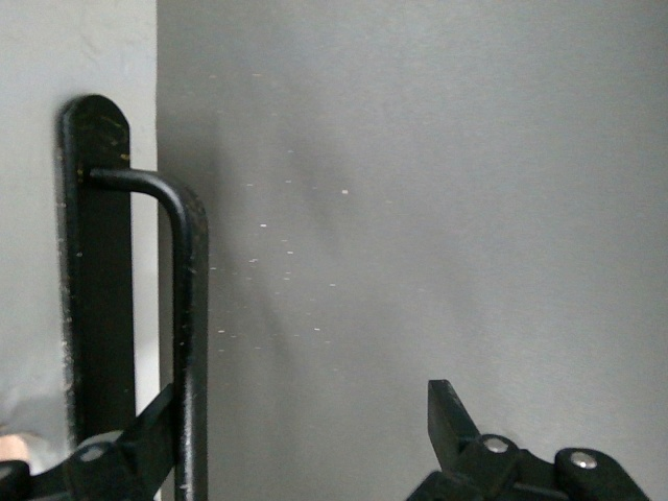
Right now, the black handle located at <188, 312> is seven centimetres from the gripper tips.
